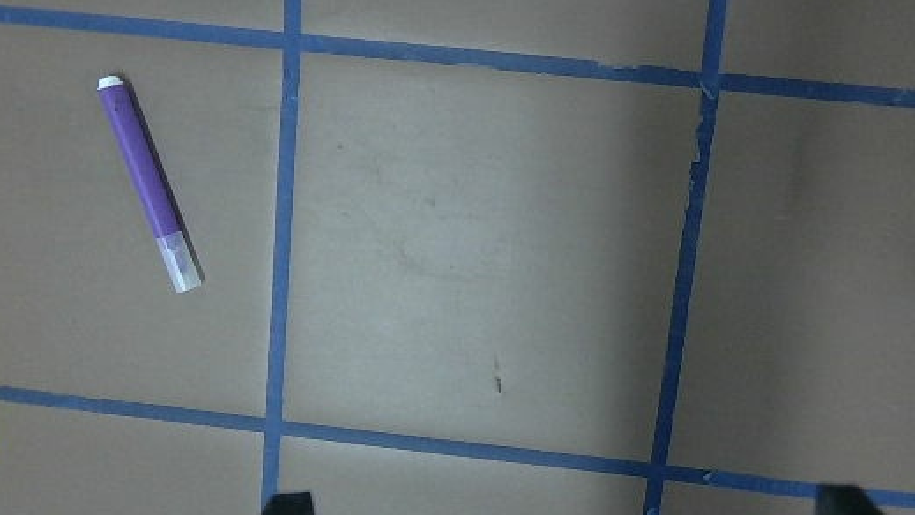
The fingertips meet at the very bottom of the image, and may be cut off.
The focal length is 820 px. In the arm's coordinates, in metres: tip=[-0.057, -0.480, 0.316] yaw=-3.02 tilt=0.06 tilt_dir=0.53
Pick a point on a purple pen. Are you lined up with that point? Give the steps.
Purple pen: at (117, 103)
Spot straight below the gripper: (553, 234)
Offset right in the image ≈ -0.251 m
Offset up in the image ≈ 0.082 m
Image right, in the arm's axes = (cos(yaw), sin(yaw)) = (cos(-3.02), sin(-3.02)) = (-0.993, -0.121)
Image up, in the arm's axes = (-sin(yaw), cos(yaw)) = (0.121, -0.993)
Move = offset right × image right + offset up × image up = -0.251 × (-0.993, -0.121) + 0.082 × (0.121, -0.993) = (0.259, -0.051) m
Target = tip + move = (-0.057, -0.480) + (0.259, -0.051) = (0.202, -0.531) m
Distance to move = √(0.259² + (-0.051)²) = 0.264 m
Lined up (within 0.02 m)? 0.264 ≥ 0.02, so no
